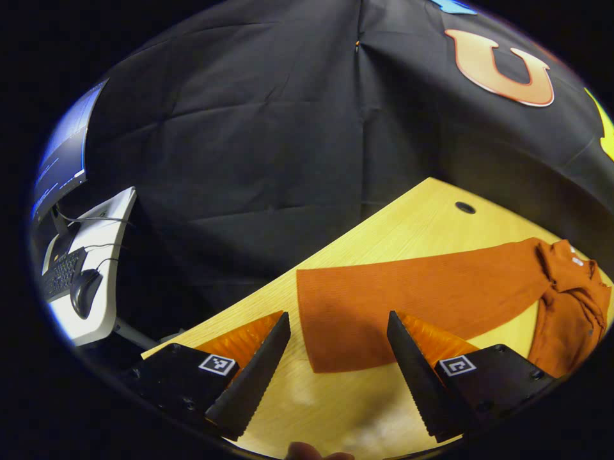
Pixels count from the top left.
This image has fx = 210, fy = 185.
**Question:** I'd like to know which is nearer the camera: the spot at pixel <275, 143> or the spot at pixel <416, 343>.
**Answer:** It looks like the spot at pixel <416, 343> is nearer.

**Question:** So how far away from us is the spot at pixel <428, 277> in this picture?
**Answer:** The spot at pixel <428, 277> sits about 20.8 cm away.

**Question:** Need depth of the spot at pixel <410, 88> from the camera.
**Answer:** It's roughly 36.5 cm from the lens.

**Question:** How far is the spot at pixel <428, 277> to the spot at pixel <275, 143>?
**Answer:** Best guess: 49.9 cm.

